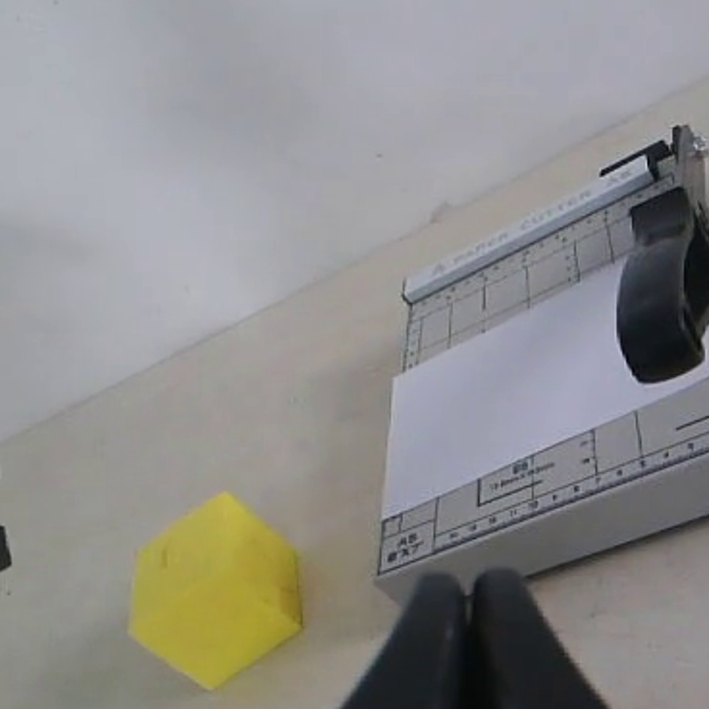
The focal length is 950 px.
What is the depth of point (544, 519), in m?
0.392
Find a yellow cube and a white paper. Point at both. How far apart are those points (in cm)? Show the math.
Yellow cube: at (216, 588), depth ≈ 46.2 cm
White paper: at (546, 376), depth ≈ 45.2 cm
Offset in the image plane ≈ 18.9 cm
Depth offset = 46.2 - 45.2 = 1.0 cm
Distance = √(offset in the image plane² + depth offset²) = √(18.9² + 1.0²) = 18.9 cm
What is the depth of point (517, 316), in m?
0.500
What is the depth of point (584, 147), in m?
0.669
